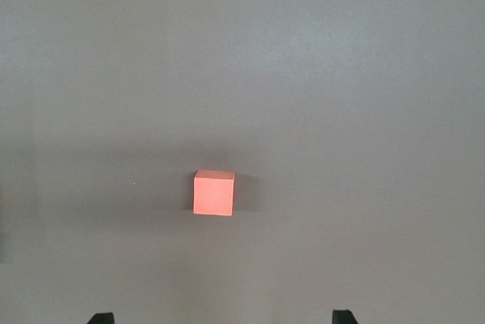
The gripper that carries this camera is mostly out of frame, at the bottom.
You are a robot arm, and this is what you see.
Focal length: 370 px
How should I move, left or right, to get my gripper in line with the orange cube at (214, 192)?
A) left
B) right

A

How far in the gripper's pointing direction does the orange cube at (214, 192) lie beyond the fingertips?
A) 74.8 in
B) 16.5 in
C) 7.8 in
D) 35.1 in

B

